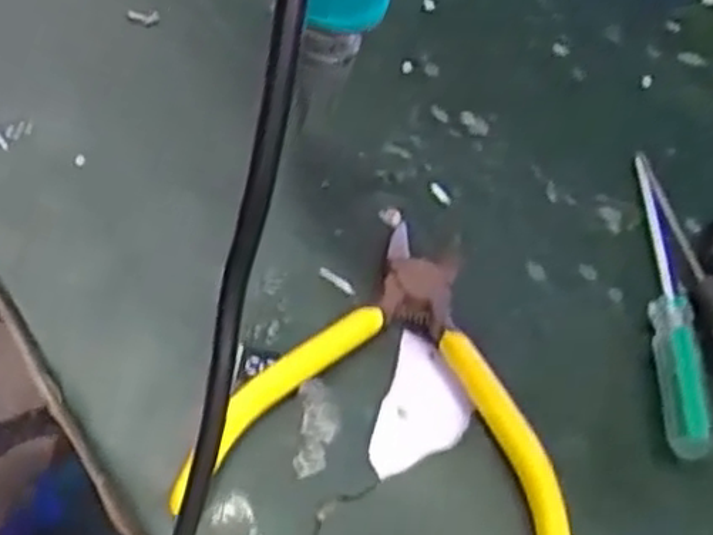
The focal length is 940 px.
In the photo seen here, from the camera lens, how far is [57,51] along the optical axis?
510 mm

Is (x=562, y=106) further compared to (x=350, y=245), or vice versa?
(x=562, y=106)

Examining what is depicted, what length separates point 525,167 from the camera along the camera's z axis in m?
0.343

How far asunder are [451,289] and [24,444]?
1.052 feet

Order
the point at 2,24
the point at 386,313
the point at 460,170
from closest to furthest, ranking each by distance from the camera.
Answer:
1. the point at 386,313
2. the point at 460,170
3. the point at 2,24

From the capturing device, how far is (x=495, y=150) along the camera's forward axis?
1.145 feet

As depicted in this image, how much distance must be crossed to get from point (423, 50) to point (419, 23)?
2.1 centimetres

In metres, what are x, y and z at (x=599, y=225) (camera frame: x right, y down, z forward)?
(0.085, -0.015, 0.331)

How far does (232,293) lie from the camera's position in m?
0.189

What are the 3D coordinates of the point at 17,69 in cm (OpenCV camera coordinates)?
(-19.3, -11.3, 52.9)

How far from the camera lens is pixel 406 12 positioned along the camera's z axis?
1.274ft

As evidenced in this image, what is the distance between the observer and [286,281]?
300 mm

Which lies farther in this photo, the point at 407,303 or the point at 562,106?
the point at 562,106

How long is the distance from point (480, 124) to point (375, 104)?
0.134 feet

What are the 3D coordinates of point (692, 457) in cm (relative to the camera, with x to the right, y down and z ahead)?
(9.6, 5.4, 27.0)

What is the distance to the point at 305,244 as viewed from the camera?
31.0 cm

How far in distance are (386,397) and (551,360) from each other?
2.24 inches

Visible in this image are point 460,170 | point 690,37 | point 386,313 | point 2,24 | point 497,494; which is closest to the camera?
point 497,494

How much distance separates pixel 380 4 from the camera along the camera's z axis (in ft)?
0.936

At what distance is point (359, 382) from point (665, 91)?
7.45 inches

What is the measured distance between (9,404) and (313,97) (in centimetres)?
28.6

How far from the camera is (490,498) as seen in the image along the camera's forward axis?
25.9 centimetres

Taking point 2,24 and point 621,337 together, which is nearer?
point 621,337
